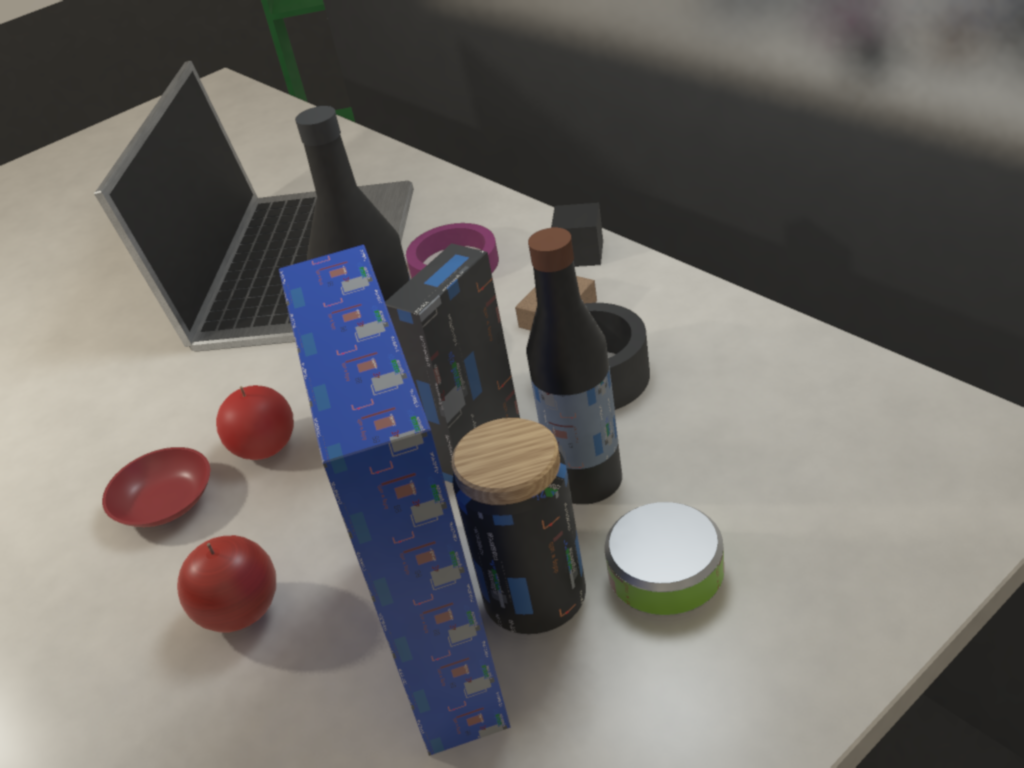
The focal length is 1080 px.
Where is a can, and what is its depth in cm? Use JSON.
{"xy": [665, 558], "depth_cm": 76.0}
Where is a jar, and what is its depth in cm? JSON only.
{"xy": [519, 524], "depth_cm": 69.3}
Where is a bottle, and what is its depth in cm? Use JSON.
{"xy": [572, 372], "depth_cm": 77.6}
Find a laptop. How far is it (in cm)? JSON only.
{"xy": [213, 224], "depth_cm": 120.6}
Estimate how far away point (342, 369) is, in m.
0.60
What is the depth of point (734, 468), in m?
0.87
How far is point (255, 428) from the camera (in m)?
0.93
